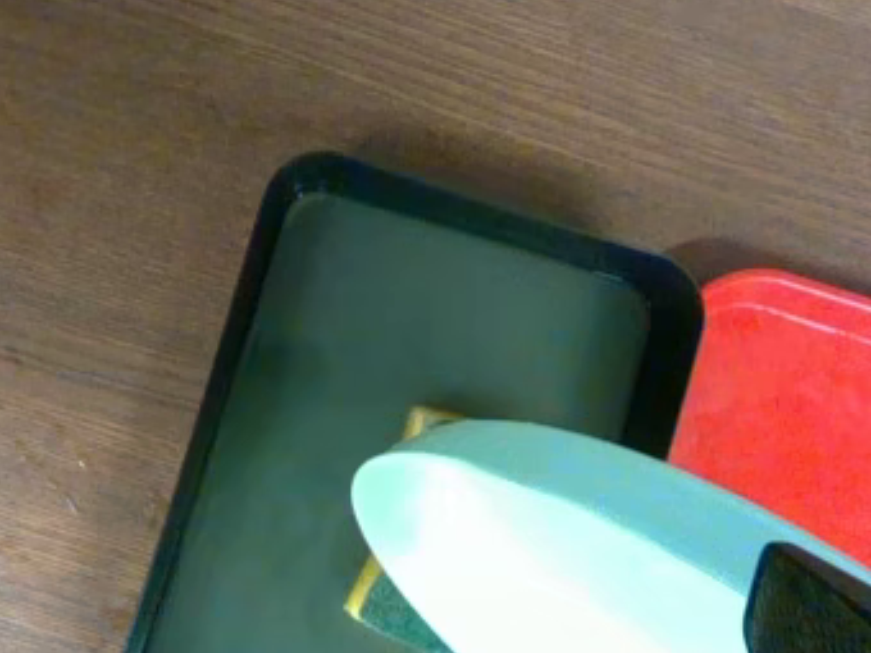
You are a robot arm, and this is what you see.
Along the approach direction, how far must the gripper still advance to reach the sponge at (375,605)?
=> 181 mm
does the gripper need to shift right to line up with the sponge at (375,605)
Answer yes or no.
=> yes
